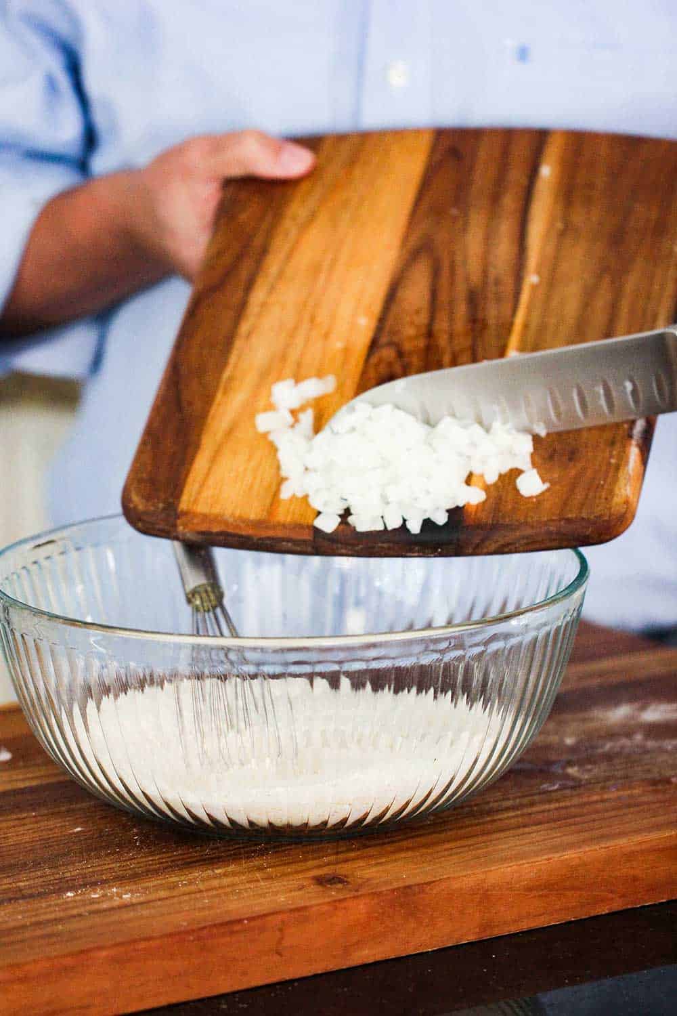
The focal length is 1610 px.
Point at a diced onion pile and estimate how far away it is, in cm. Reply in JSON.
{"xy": [388, 461], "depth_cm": 68.0}
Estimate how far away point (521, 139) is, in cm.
84.7
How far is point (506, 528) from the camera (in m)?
0.682
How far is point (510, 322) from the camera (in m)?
0.772
